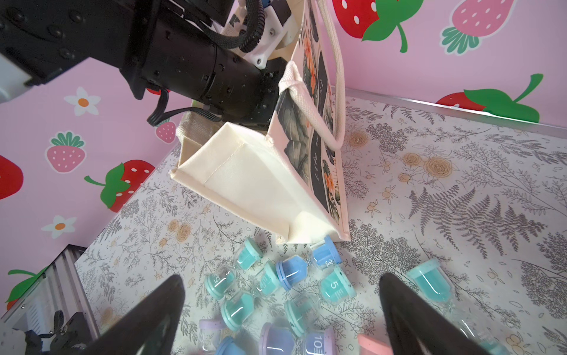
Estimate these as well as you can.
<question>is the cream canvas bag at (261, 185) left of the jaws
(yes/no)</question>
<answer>yes</answer>
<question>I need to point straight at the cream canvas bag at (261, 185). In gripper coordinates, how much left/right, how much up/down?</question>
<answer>left by 2.5 centimetres and down by 3.2 centimetres</answer>
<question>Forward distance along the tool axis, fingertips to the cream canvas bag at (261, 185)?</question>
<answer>14.9 centimetres</answer>
